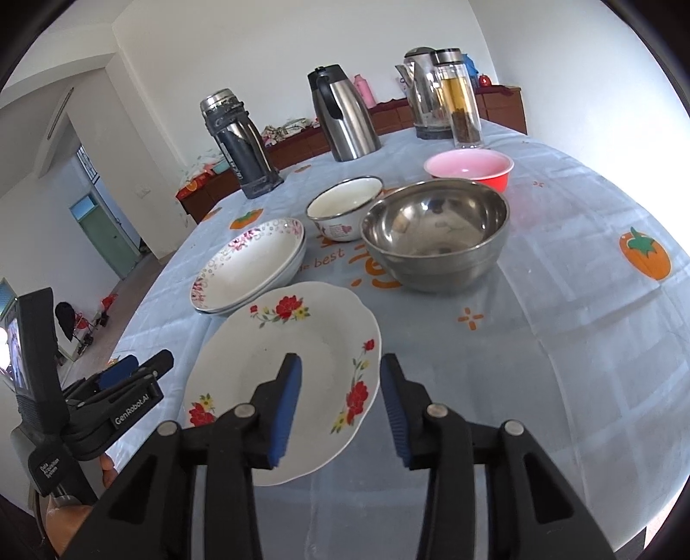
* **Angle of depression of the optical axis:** 37°
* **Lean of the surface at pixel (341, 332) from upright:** 51°
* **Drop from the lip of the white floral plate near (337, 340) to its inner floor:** 2.7 cm
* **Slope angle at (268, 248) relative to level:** 23°
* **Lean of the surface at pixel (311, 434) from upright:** 58°
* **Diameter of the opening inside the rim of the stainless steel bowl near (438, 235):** 11.7 cm
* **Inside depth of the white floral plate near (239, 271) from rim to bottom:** 3.4 cm
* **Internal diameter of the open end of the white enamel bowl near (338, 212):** 10.0 cm
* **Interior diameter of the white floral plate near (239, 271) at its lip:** 16.7 cm
